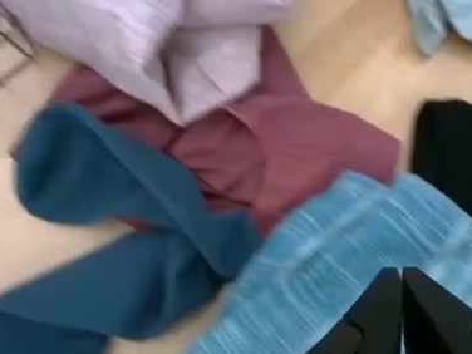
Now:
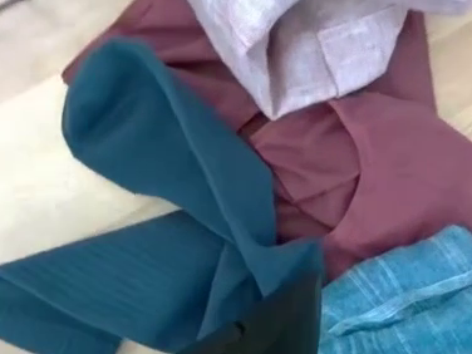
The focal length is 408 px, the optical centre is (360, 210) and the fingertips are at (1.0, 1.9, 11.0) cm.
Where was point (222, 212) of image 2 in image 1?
[165, 207]
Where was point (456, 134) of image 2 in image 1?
[330, 108]
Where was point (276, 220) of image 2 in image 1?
[208, 208]
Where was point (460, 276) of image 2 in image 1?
[363, 201]
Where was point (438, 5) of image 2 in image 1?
[271, 15]
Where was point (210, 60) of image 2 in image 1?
[130, 111]
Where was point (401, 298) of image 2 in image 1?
[322, 230]
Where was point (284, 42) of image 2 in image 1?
[175, 72]
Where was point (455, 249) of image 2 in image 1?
[354, 185]
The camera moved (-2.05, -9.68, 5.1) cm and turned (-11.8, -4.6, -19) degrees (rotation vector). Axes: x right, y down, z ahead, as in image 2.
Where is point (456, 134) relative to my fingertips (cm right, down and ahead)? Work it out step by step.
Match in image 1: (330, 108)
Lens distortion: small
Without the rotation = (330, 108) rotated by (11.8, 4.6, 19) degrees = (413, 15)
Parallax in y = 15 - 134 = -119 px
Pixels from centre = 15 - 210 = -195 px
Depth = (focal length * move down - pixels from centre * move ahead) / parallax = (408 * (-9.68) - (-195) * 5.1) / (-119) = (-3949.44 - (-994.5)) / (-119) = -2954.94 / (-119) = 24.8 cm
Right of the camera = (x - centre x) * depth / focal length = (456 - 360) * 24.8 / 408 = 5.8 cm
Down from the camera = (y - centre y) * depth / focal length = (134 - 210) * 24.8 / 408 = -4.6 cm
From the fingertips = (right, down, depth) - fingertips = (5.8, -4.6, 24.8) - (1.0, 1.9, 11.0) = (4.8, -6.5, 13.8) cm
Between the fingers? no
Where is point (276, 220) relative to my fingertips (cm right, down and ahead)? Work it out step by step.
Match in image 1: (208, 208)
Lens distortion: small
Without the rotation = (208, 208) rotated by (11.8, 4.6, 19) degrees = (262, 80)
Parallax in y = 80 - 220 = -140 px
Pixels from centre = 80 - 210 = -130 px
Depth = (focal length * move down - pixels from centre * move ahead) / parallax = (408 * (-9.68) - (-130) * 5.1) / (-140) = (-3949.44 - (-663)) / (-140) = -3286.44 / (-140) = 23.5 cm
Right of the camera = (x - centre x) * depth / focal length = (276 - 360) * 23.5 / 408 = -4.8 cm
Down from the camera = (y - centre y) * depth / focal length = (220 - 210) * 23.5 / 408 = 0.6 cm
From the fingertips = (right, down, depth) - fingertips = (-4.8, 0.6, 23.5) - (1.0, 1.9, 11.0) = (-5.8, -1.3, 12.5) cm
Between the fingers? no
